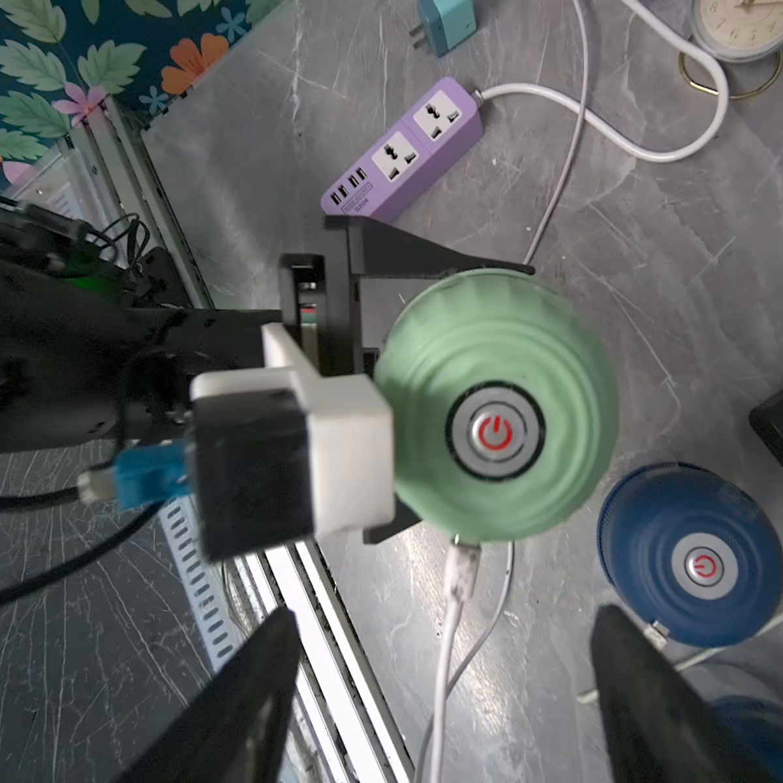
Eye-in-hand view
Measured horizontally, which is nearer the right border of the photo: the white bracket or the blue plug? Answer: the white bracket
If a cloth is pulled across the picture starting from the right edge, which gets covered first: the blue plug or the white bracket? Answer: the white bracket
